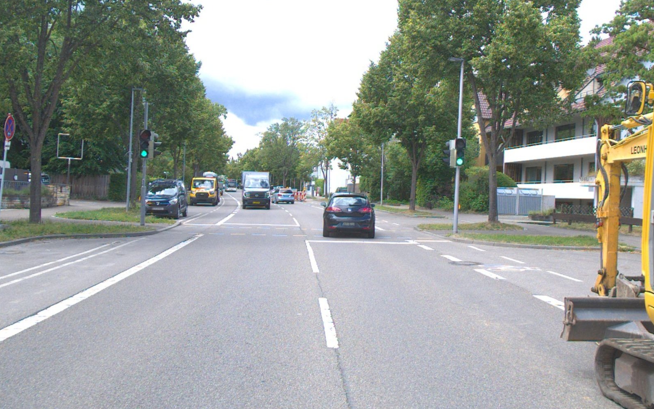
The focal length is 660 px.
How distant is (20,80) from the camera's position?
2102cm

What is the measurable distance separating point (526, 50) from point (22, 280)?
63.8 ft

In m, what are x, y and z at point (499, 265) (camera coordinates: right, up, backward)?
(3.74, -1.26, -14.35)

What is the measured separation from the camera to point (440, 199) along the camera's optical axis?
50.0m

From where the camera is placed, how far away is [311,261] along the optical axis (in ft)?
47.3

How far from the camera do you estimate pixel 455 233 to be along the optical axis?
80.2 feet

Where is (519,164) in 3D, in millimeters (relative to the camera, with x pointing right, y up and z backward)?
(16368, 3286, -56369)

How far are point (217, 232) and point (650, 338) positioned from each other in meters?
19.0

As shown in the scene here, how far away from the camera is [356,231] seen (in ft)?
68.6

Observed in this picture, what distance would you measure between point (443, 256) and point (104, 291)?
8917 millimetres

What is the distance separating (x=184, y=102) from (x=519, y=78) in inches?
710

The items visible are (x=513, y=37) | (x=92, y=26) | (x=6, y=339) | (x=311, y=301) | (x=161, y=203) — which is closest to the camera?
(x=6, y=339)

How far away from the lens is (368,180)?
76.0 meters

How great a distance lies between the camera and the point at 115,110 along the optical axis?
33532mm

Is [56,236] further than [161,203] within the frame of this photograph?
No

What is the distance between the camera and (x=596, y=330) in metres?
5.81

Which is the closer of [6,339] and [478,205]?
[6,339]

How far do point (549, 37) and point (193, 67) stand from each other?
747 inches

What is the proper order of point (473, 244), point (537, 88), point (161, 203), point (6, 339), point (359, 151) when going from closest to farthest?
1. point (6, 339)
2. point (473, 244)
3. point (537, 88)
4. point (161, 203)
5. point (359, 151)

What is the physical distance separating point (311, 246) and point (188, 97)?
2067 cm

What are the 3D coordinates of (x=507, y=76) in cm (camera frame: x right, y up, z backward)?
(688, 465, -2518)

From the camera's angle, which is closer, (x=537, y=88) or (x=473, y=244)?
(x=473, y=244)

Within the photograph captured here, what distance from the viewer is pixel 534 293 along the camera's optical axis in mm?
10431
